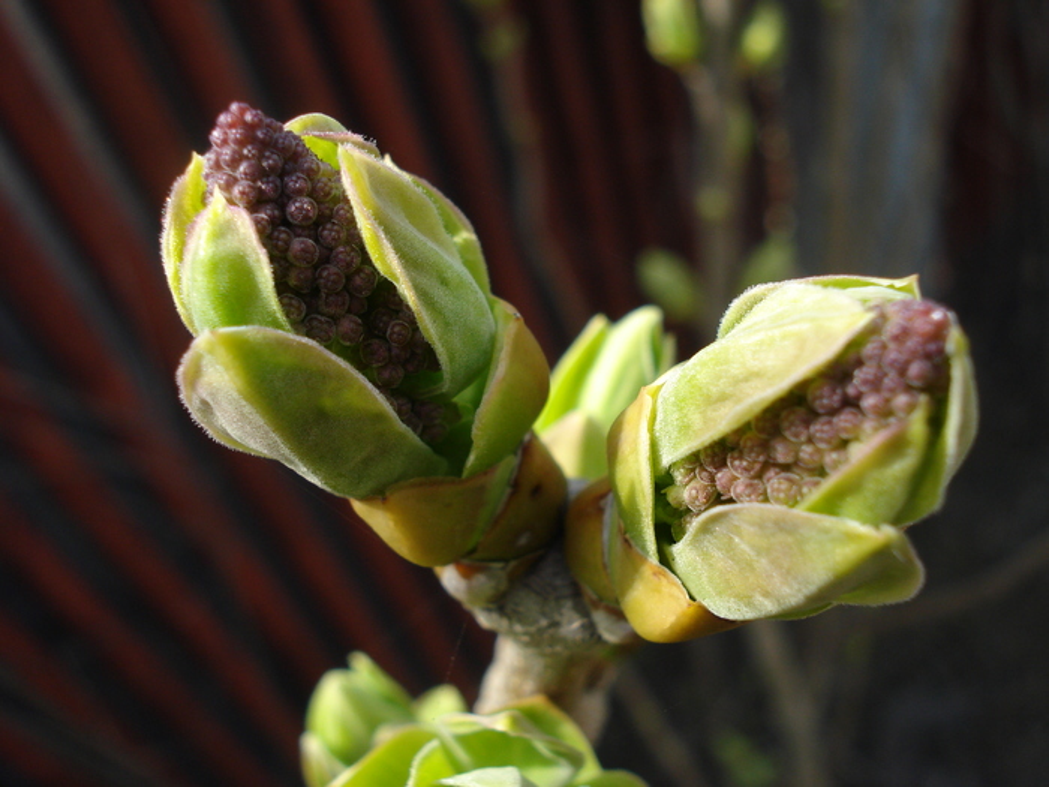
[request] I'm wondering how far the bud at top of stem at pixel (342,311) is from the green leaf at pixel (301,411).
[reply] 0.5 cm
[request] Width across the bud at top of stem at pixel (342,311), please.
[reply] 1.4 cm
